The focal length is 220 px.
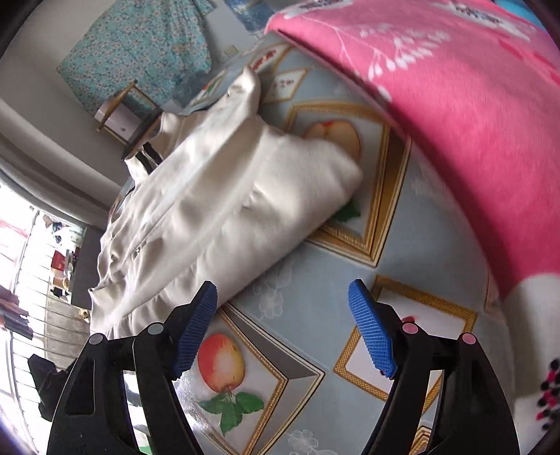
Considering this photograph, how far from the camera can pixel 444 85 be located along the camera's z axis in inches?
4.57

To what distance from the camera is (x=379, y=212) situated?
4.96 inches

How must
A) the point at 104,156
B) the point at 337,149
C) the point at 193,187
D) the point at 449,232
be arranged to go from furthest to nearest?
1. the point at 104,156
2. the point at 193,187
3. the point at 337,149
4. the point at 449,232

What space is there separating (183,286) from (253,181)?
0.334 ft

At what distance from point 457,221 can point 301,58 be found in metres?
0.290

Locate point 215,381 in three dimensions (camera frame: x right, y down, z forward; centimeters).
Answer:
(-5.5, 13.0, 14.7)

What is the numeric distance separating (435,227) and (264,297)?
0.416 feet

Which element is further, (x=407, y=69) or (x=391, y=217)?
(x=407, y=69)

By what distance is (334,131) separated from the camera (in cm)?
16.6

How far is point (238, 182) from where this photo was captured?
18.6cm

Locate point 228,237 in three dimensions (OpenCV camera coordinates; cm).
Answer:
(-3.6, 0.7, 15.1)

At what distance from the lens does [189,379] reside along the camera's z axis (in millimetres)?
160

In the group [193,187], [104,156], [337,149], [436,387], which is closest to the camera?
[436,387]

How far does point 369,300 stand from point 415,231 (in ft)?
0.173

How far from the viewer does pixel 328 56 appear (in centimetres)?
24.9

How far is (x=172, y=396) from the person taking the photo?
0.139 ft

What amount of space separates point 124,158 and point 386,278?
1453 mm

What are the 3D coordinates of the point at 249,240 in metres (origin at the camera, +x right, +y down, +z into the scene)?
(-0.020, 0.008, 0.144)

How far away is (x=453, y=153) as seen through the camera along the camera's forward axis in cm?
12.1

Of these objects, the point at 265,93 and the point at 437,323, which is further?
the point at 265,93

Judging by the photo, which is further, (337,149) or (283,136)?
(283,136)

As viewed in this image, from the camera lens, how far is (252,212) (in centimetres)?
14.9

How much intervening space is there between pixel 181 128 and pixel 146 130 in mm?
990
